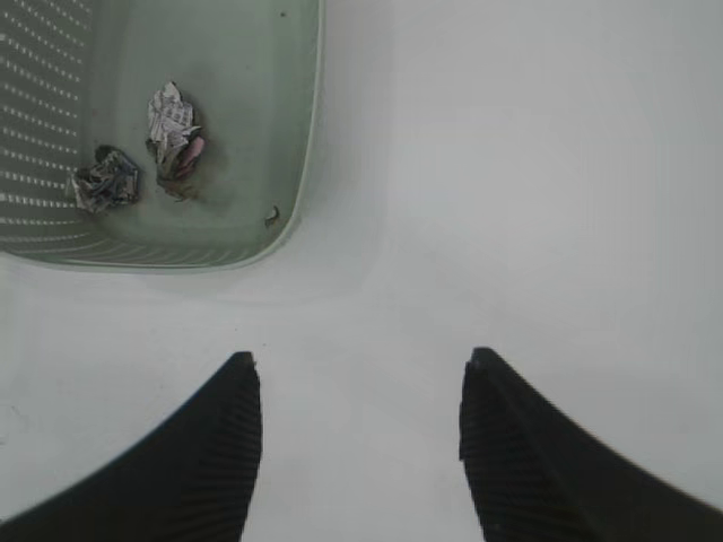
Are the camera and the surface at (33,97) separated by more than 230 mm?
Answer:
Yes.
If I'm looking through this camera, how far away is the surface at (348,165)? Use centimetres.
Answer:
Around 33.6 cm.
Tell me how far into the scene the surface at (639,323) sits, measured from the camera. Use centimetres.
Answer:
Around 33.1 cm.
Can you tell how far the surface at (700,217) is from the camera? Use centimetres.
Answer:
Around 33.5 cm.
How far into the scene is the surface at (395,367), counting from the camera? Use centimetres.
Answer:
Around 32.8 cm.
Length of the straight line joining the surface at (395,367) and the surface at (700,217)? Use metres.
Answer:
Around 0.204 m.
